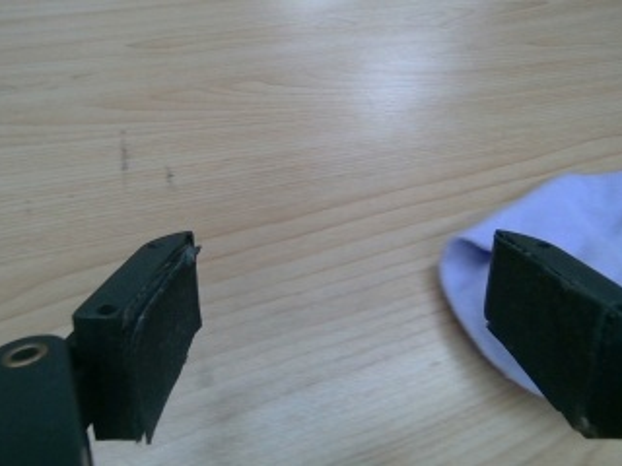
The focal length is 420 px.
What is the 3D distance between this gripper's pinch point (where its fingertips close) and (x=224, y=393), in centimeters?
7.1

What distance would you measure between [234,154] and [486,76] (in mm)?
177

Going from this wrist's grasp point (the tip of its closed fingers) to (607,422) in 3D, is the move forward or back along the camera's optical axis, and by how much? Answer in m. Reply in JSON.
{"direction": "back", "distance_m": 0.039}

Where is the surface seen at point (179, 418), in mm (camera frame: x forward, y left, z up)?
(142, 45, -63)

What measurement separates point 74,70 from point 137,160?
0.085 meters

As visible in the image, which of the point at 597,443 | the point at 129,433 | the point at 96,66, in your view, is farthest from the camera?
the point at 96,66

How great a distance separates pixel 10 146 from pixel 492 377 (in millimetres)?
243

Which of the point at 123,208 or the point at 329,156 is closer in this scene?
the point at 123,208

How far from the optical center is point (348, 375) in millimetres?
157

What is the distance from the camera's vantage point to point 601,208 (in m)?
0.204

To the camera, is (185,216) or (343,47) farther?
(343,47)

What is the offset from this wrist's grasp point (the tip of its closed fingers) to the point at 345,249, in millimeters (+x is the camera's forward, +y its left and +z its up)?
(75, -8, 0)

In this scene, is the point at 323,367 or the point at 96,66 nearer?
the point at 323,367

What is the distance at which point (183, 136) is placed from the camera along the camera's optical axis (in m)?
0.219

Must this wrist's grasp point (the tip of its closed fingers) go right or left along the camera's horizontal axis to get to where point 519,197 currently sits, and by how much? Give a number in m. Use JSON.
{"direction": "right", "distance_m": 0.100}

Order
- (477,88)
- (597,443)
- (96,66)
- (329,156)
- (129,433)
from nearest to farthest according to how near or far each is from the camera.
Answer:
(129,433), (597,443), (329,156), (96,66), (477,88)

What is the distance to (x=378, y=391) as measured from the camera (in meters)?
0.154

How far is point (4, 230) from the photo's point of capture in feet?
0.581

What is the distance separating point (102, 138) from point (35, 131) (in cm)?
3.4

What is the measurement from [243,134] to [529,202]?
14.5 centimetres

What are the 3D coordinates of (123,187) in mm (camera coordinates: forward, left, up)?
(196, 89, 22)

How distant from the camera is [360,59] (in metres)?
0.275

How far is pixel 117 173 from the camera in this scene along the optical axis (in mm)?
200

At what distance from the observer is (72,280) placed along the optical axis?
0.547 feet

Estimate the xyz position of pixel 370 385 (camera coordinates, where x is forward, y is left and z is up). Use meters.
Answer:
(0.155, -0.022, -0.056)

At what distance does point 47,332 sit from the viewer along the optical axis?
15.3 cm

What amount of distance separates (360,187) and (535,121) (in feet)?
0.413
